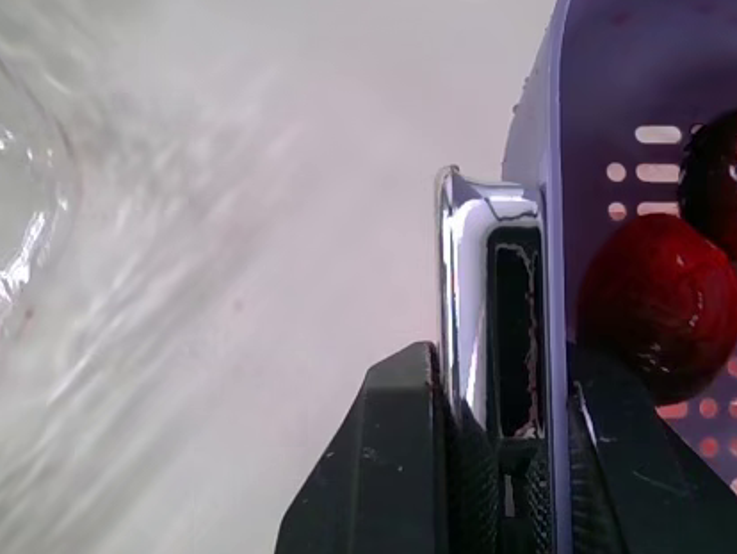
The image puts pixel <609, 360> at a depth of 8.0 cm.
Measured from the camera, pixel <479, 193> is 7.4 cm away.
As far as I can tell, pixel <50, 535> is 22.4 cm from the camera.
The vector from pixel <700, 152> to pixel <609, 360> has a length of 5.8 cm.
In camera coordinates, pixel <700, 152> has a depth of 11.8 cm.
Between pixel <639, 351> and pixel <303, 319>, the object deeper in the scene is pixel <303, 319>.
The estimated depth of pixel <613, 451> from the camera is 6.6 cm.
